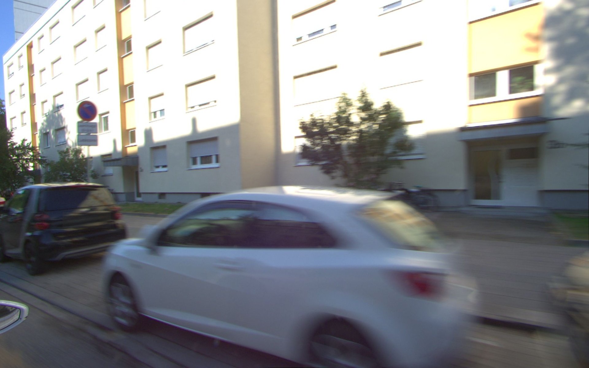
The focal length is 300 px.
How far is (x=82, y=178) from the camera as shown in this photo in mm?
20044

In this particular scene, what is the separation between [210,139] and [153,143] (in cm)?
483

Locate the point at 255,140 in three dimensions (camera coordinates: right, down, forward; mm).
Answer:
(-1839, -2172, 13913)

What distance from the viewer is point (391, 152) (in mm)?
12042

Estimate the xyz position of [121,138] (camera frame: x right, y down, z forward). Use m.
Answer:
(-11.14, -3.18, 19.42)

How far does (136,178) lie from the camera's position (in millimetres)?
19987

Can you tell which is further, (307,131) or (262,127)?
(262,127)

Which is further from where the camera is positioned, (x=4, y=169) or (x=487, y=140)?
(x=4, y=169)

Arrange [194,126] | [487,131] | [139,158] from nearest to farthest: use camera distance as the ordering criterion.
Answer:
1. [487,131]
2. [194,126]
3. [139,158]

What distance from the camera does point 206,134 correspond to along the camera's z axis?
14508 millimetres

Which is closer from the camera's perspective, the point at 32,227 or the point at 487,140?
the point at 32,227

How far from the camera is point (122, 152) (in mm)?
19472

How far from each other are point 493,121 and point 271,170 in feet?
30.3

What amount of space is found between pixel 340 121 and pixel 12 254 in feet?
30.4

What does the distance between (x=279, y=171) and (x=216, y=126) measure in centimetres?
366

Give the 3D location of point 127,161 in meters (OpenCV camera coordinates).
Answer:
(-9.81, -1.58, 17.59)

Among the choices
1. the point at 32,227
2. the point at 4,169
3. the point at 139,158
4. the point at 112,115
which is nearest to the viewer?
the point at 32,227

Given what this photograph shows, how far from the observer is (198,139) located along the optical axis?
14.9 meters

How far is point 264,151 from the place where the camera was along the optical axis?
14473 millimetres

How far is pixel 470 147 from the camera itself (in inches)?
428

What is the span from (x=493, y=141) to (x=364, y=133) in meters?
4.48

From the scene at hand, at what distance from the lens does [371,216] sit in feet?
7.39

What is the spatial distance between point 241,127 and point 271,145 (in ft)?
6.85
